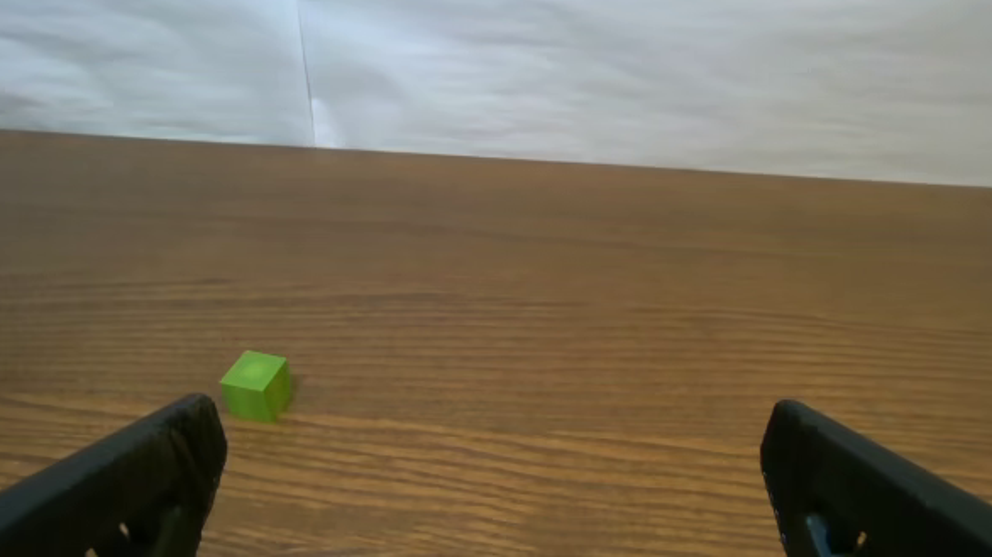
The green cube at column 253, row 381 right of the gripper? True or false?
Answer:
False
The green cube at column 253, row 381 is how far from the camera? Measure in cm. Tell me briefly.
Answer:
That's 29.9 cm.
